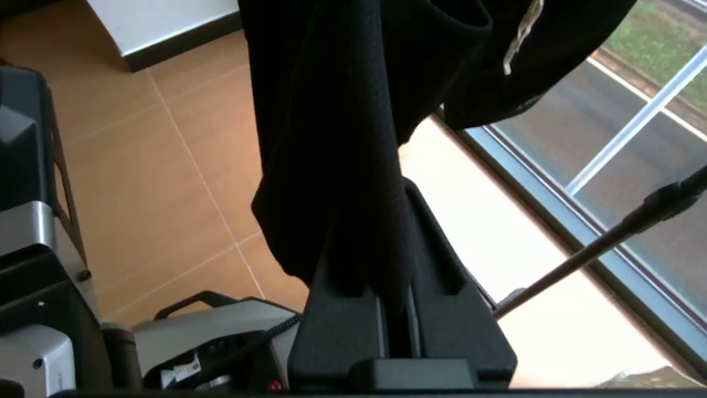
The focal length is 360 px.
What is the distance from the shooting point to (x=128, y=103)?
61.03 inches

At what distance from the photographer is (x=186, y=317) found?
0.920 m

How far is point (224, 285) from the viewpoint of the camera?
1.170 metres

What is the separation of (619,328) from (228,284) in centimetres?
128.3

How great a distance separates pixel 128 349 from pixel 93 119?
148.3cm

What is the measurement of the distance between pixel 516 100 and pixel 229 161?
1100 mm

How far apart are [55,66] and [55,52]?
0.363 ft

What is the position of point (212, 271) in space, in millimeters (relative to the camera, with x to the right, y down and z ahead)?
(-472, 241, 1194)

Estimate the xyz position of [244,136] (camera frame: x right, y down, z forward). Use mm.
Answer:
(-444, -258, 1461)

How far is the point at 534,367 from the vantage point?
3.552 ft

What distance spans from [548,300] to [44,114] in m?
1.346

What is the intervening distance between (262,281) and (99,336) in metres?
0.849

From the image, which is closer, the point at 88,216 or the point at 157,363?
the point at 157,363

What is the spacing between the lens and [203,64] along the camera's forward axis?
5.433 feet

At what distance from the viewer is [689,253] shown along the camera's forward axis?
1.003 m

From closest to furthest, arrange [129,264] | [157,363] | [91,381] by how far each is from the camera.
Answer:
[91,381], [157,363], [129,264]

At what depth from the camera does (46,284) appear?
32.5 cm

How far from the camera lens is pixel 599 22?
0.478 meters

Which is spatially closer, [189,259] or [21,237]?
[21,237]

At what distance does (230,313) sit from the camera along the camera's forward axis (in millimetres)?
948

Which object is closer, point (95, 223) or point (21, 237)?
point (21, 237)

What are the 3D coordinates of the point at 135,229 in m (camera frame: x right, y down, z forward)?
(-0.783, 0.107, 1.270)

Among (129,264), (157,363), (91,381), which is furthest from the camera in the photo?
(129,264)
